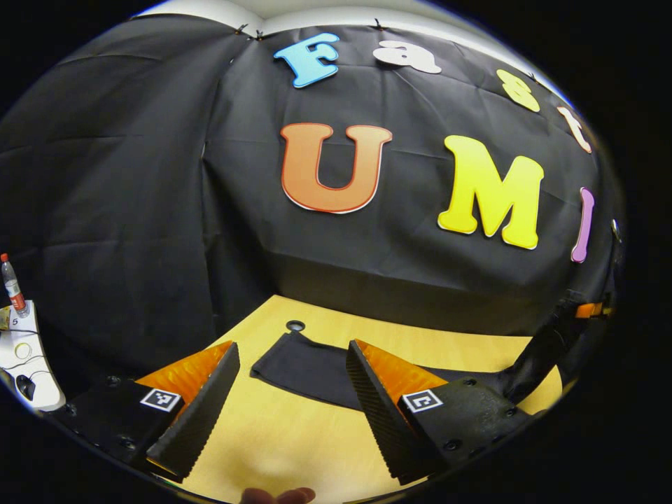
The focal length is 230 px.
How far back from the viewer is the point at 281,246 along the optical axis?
65.4 cm

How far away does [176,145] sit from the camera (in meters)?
0.505

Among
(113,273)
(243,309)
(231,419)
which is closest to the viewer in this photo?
(231,419)

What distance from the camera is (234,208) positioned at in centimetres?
65.0

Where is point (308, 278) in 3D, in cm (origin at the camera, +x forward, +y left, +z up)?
(68.2, 8.4, -9.2)

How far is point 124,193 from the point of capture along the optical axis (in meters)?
0.410

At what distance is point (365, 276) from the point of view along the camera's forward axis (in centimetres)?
62.3

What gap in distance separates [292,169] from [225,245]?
1.212 ft

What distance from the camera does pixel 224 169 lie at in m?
0.607

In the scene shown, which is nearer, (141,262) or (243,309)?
(141,262)

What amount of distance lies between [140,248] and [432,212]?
84.8 cm

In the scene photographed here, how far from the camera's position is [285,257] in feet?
2.171

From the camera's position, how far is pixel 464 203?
50.8 centimetres

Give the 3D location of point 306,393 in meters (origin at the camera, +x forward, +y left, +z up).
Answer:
(0.372, 0.048, -0.329)

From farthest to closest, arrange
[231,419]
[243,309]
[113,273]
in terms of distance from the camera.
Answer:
1. [243,309]
2. [113,273]
3. [231,419]

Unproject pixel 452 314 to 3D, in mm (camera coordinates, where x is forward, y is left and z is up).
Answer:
(604, -368, -213)

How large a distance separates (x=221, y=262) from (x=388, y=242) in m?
0.558

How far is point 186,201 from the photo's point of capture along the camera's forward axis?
0.588 meters

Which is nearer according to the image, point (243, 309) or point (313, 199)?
point (313, 199)

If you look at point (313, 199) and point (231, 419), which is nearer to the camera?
point (231, 419)

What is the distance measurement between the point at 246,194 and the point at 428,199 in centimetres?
52.6

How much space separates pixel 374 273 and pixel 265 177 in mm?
452

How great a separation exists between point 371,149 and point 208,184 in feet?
1.735
